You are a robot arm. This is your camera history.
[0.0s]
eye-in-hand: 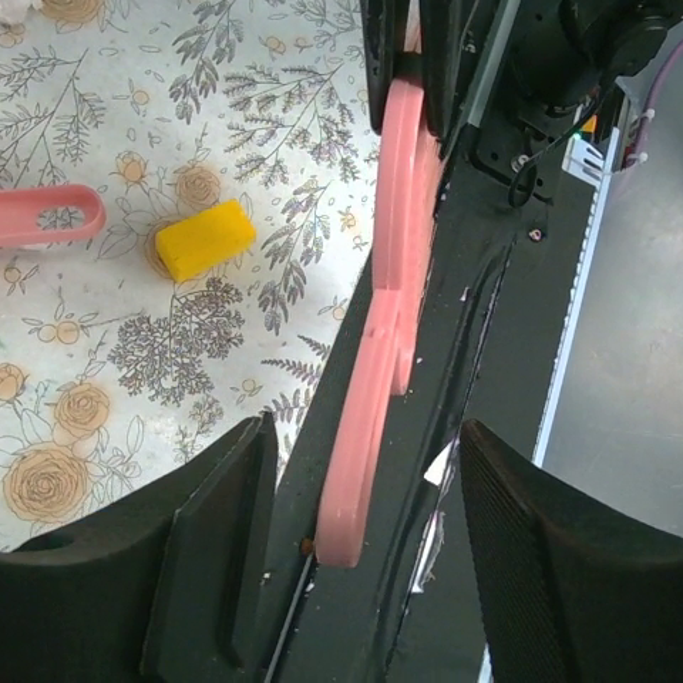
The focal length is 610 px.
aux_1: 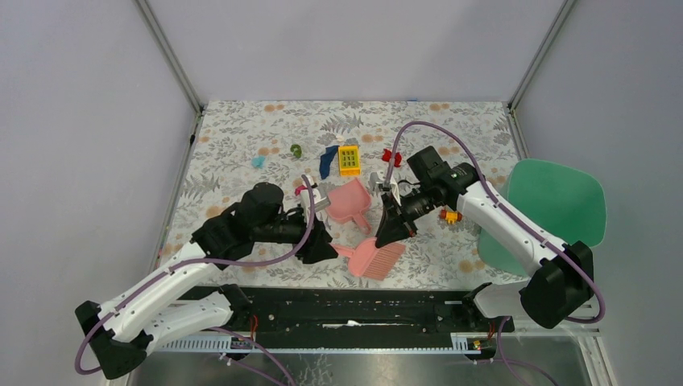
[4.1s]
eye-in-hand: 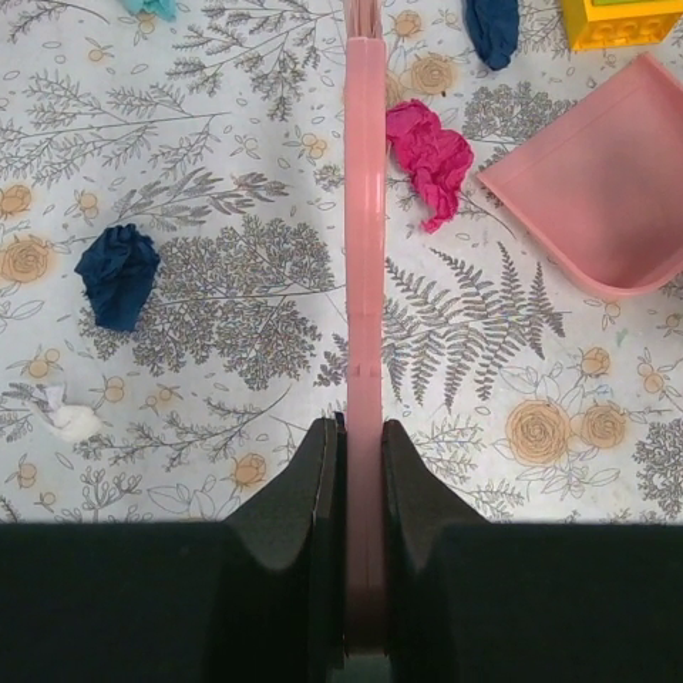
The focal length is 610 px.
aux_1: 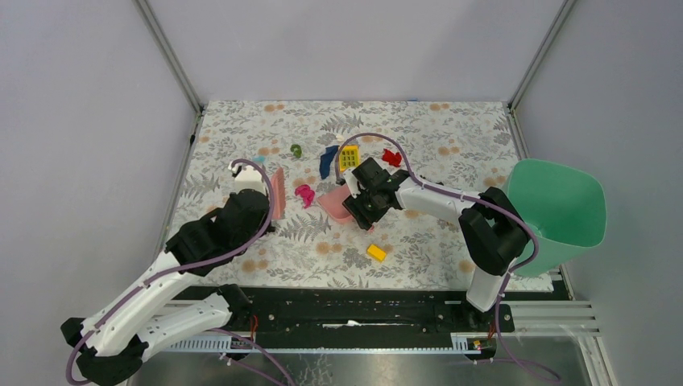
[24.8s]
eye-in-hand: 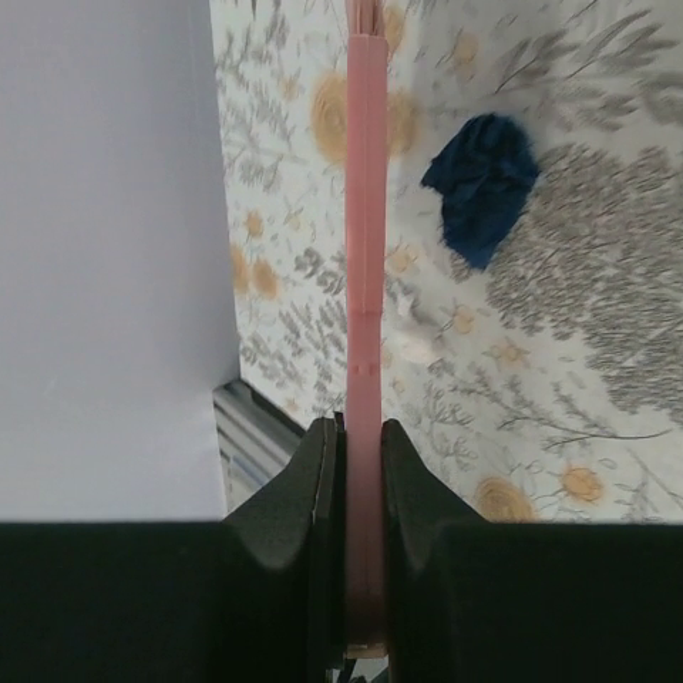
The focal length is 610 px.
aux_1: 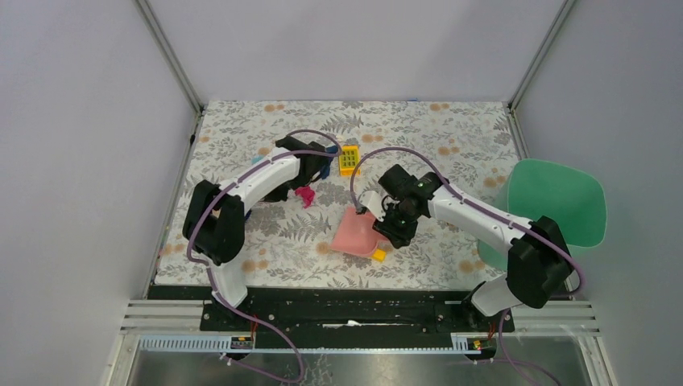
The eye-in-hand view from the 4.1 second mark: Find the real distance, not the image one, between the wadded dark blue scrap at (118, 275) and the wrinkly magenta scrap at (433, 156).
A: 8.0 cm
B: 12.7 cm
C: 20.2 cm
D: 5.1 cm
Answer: C: 20.2 cm
